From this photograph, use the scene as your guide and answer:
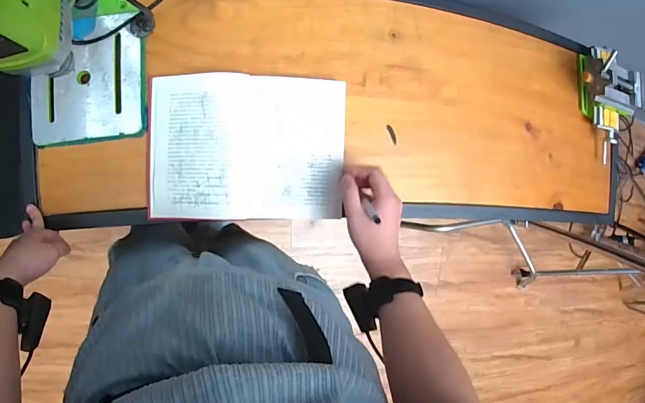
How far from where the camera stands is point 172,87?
1.915 feet

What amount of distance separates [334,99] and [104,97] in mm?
333

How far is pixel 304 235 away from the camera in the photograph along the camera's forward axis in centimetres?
159.6

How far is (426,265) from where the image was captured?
1656 millimetres

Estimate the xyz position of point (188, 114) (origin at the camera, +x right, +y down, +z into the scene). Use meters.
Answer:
(-0.186, -0.129, 0.588)

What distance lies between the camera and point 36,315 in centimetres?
41.6

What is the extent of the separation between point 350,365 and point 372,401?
4.0 cm

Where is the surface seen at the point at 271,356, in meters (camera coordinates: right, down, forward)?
(-0.042, 0.132, 0.350)

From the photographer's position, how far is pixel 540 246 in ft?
6.08

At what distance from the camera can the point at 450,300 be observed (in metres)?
1.74

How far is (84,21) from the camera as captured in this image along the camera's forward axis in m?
0.52

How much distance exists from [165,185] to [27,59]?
325mm

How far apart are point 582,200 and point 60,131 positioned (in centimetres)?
101.1

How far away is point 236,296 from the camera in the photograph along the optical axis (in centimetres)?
38.7

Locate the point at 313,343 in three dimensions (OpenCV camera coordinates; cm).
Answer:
(-0.7, 12.8, 37.5)

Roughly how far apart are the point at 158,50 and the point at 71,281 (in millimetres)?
1066

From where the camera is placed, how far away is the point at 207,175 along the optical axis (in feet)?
1.96

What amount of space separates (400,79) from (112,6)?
1.523ft
